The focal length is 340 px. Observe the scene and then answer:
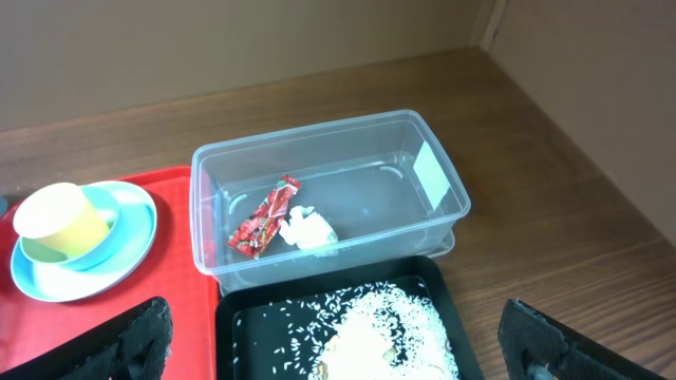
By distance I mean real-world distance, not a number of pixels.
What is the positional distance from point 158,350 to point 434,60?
0.763 metres

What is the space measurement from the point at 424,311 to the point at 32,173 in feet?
2.122

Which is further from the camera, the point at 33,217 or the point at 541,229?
the point at 541,229

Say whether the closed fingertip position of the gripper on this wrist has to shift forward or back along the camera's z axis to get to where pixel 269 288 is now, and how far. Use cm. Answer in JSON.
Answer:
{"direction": "forward", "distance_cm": 31.4}

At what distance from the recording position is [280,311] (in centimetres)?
41.9

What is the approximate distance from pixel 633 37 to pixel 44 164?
0.923 metres

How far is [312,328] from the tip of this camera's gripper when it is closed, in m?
0.341

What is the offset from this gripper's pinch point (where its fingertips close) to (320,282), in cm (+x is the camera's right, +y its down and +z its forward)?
(-1.7, 8.1, 32.8)

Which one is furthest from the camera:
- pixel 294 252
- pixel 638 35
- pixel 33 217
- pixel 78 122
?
pixel 78 122

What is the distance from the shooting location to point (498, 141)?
595 mm

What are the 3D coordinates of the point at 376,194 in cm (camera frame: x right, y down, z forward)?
(6.3, 0.9, 52.1)

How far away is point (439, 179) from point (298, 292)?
23.2 cm

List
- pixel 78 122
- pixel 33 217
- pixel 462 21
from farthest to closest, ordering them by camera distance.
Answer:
pixel 462 21, pixel 78 122, pixel 33 217

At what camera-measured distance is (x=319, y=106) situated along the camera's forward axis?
646 millimetres

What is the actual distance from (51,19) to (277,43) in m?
0.340

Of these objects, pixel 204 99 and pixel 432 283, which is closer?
pixel 432 283

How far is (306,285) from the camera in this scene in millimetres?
420

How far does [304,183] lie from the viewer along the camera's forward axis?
1.752 ft

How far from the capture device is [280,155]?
1.598 feet

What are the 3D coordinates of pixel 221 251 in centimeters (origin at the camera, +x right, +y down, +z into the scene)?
(-14.9, 8.3, 44.9)

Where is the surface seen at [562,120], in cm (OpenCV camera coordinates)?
(41.0, -12.2, 61.2)

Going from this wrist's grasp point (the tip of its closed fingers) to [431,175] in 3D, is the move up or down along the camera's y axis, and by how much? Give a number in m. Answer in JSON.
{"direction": "up", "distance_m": 0.053}

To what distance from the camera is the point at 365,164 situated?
546mm

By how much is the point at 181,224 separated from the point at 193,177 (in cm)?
10.8

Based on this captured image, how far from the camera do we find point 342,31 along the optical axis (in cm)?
65.0

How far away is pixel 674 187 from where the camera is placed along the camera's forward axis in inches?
18.28

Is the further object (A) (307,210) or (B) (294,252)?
(A) (307,210)
